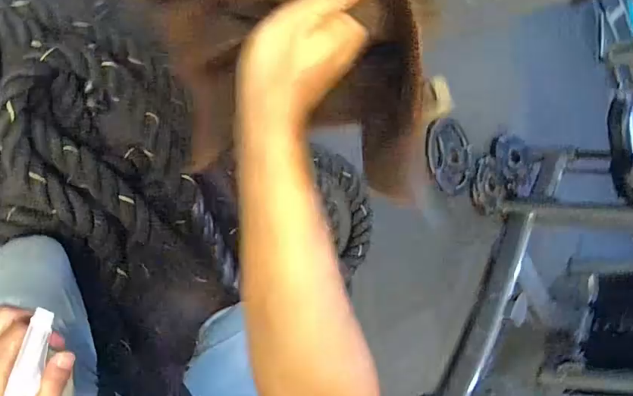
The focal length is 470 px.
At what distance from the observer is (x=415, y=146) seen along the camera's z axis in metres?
1.28

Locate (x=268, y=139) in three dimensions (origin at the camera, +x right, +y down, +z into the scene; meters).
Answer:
(-0.030, -0.036, 0.288)

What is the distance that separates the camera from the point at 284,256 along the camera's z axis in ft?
1.00

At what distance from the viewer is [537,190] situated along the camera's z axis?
5.350 ft

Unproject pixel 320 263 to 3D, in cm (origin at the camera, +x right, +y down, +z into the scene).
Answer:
(0.3, 4.4, 31.2)

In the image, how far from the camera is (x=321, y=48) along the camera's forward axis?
0.27 meters

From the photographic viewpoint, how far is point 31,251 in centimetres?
56.6

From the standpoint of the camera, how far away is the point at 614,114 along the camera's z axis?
1.35 metres

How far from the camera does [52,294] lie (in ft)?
1.75

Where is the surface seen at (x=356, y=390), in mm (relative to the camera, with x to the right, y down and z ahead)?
(33, 135, 311)

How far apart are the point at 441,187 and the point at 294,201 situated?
1.09 meters

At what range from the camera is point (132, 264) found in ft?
2.31

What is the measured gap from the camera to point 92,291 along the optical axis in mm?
660
